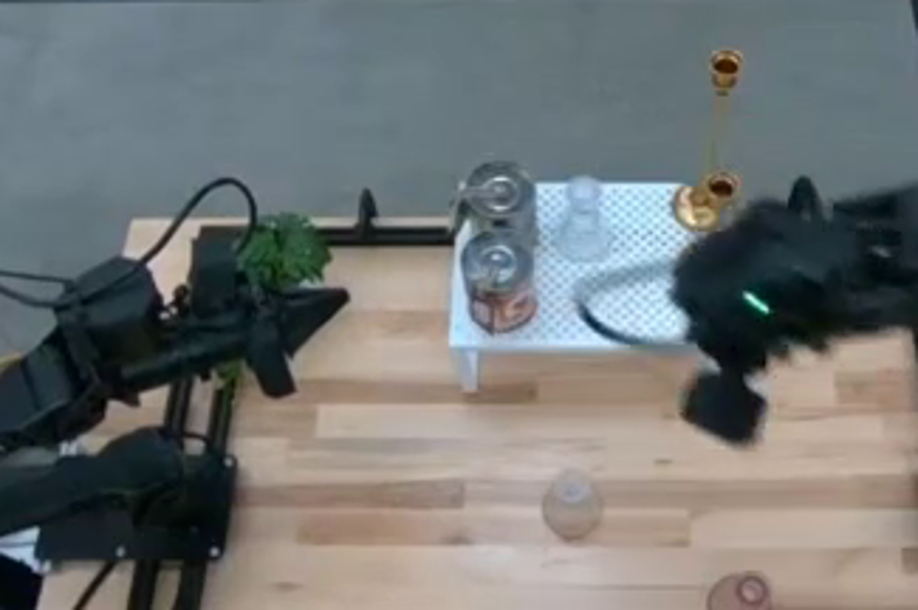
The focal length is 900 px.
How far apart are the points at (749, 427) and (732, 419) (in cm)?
1.6
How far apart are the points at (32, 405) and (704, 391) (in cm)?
54.0
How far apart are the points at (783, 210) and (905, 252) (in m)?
0.177
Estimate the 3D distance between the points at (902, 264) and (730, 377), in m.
0.164
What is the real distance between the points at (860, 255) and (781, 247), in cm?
5.3
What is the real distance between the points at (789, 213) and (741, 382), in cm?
14.1
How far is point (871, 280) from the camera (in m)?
0.539
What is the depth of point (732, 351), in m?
0.677
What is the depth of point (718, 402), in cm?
64.3
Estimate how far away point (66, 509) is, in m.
0.886
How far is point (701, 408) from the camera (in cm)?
64.1
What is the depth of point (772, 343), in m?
0.643
